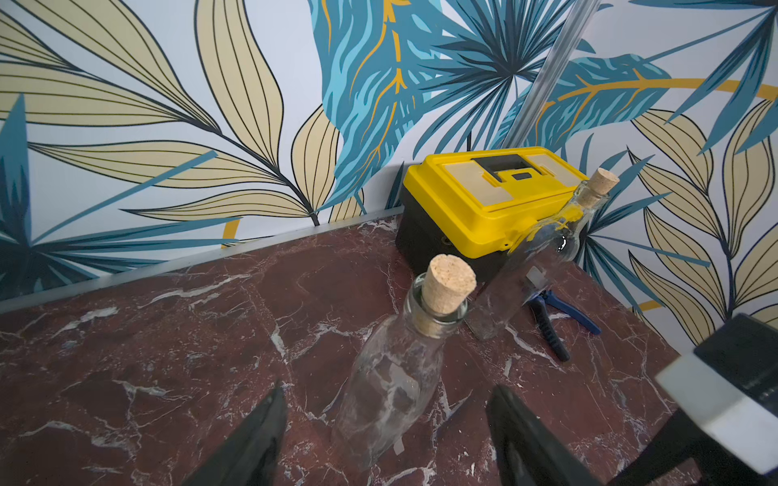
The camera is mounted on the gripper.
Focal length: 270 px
The cork stopper at x=449, y=280 lies to the gripper's right.
Measured in the wrist cam image, the cork stopper at x=449, y=280's vertical distance from the end effector's aim line is 0.018m up.
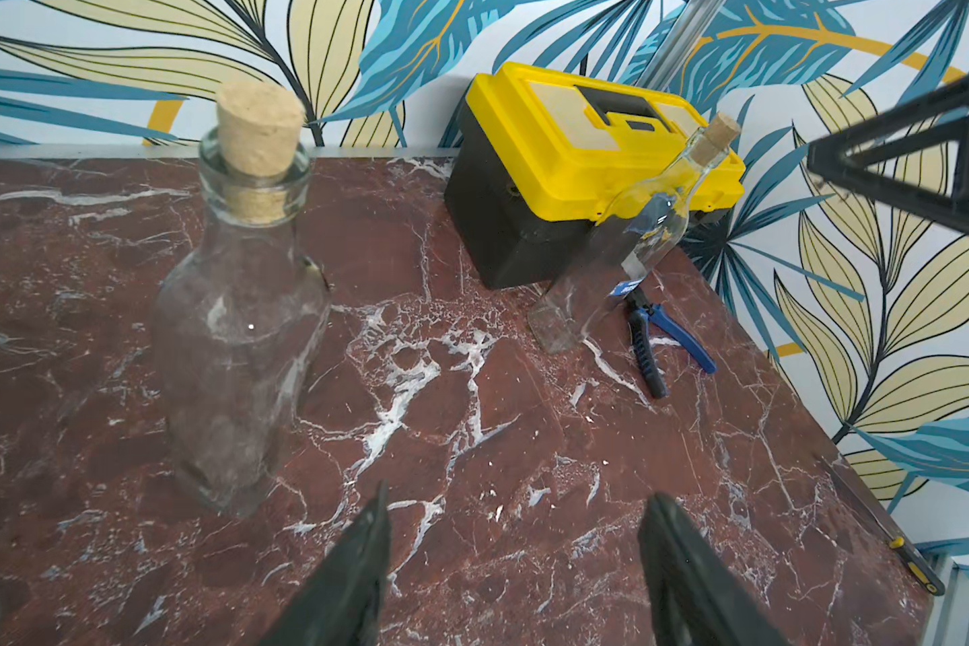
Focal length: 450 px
The bottle at x=642, y=225 lies to the gripper's right.
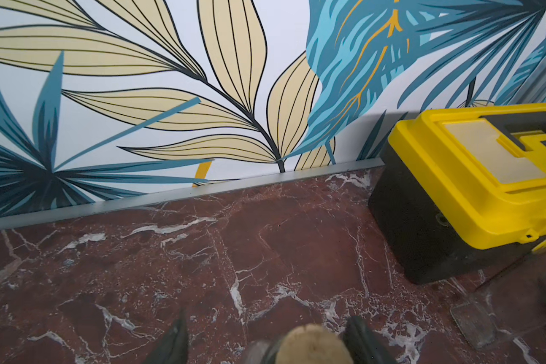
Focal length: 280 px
The yellow-lidded black toolbox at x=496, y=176 lies to the gripper's right.
